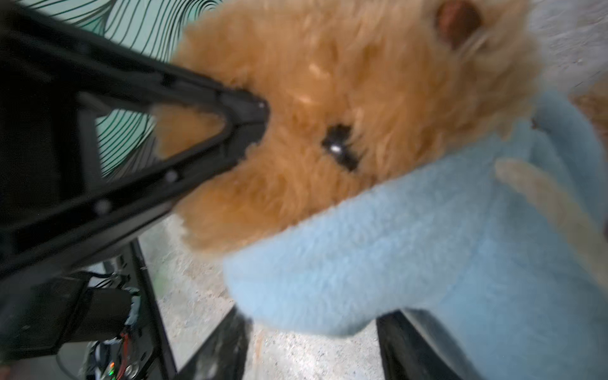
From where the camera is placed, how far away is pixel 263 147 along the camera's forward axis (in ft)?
0.218

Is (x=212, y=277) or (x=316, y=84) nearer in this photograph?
(x=316, y=84)

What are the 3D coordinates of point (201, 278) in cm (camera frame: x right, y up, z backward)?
(-15.8, -12.2, -30.4)

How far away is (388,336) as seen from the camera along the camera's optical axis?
0.076 m

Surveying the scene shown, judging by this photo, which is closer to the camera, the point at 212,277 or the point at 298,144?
the point at 298,144

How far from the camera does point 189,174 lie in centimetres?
6.6

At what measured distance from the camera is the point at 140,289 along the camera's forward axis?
343mm

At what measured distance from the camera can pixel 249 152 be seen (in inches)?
2.67

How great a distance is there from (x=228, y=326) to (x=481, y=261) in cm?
8.1

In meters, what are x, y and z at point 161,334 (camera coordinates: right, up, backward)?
(-0.210, -0.191, -0.294)

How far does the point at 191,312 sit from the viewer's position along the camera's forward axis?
0.943ft

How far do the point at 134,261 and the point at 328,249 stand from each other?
485mm

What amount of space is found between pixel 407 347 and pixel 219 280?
0.280 meters

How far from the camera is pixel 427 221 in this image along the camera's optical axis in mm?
55

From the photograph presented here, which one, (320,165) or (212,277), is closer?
(320,165)

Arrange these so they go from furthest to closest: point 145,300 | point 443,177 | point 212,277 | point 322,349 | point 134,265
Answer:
point 134,265 > point 145,300 > point 212,277 > point 322,349 > point 443,177

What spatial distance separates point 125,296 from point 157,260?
0.210 feet

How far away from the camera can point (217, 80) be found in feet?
0.219

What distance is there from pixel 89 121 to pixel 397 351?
0.403 ft

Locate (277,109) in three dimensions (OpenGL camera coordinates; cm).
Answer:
(-1.1, 2.2, -6.5)

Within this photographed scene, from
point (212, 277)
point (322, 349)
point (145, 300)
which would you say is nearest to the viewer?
point (322, 349)

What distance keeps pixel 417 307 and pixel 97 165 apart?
110 mm

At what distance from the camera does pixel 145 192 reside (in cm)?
6.1
